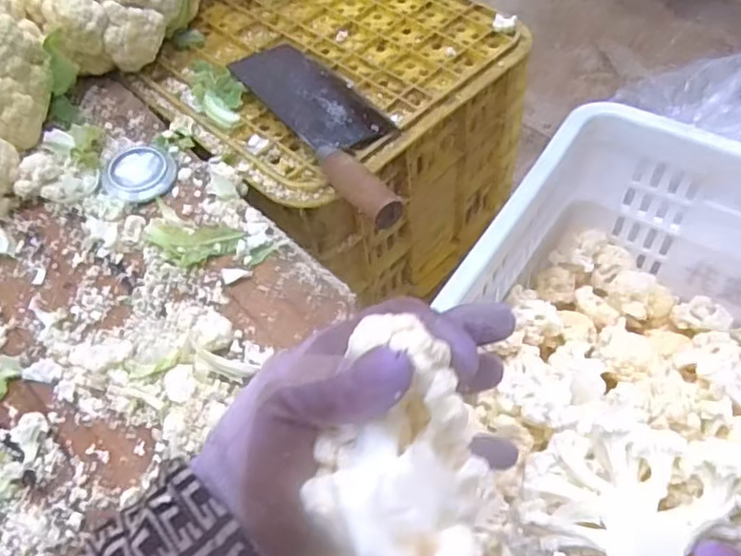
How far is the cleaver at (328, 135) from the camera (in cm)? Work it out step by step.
Edges: (251, 53), (398, 219)
Physical size ≈ 20.4 cm
Apparent size = √((398 − 251)² + (219 − 53)²) = 222 px
Focal length ≈ 650 px
Depth = focal length × physical size ÷ apparent size = 650 × 20.4 ÷ 222 = 59.7 cm
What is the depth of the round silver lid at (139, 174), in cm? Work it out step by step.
Edges: (102, 174), (177, 174)
Physical size ≈ 6.6 cm
Apparent size = 177 − 102 = 75 px
Depth = focal length × physical size ÷ apparent size = 650 × 6.6 ÷ 75 = 57.2 cm
